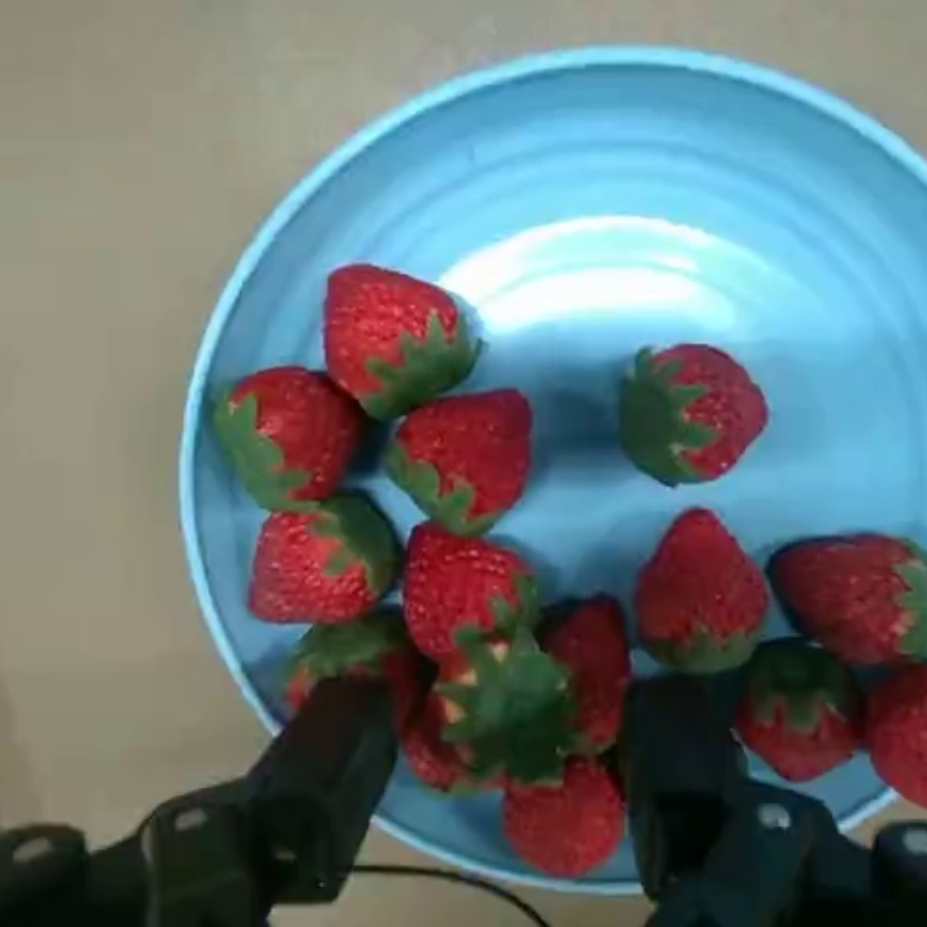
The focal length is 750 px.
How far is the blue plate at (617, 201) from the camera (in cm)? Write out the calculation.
Actual size: about 12.7 cm
Edge pixels: (593, 51), (628, 600)
Size in the image = sqrt((628 - 593)^2 + (600 - 51)^2) = 550 px
Distance from the camera = focal length * actual size / size in the image = 750 * 12.7 / 550 = 17.3 cm
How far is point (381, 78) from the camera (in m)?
0.171
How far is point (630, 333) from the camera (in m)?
0.180
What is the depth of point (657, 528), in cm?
19.2
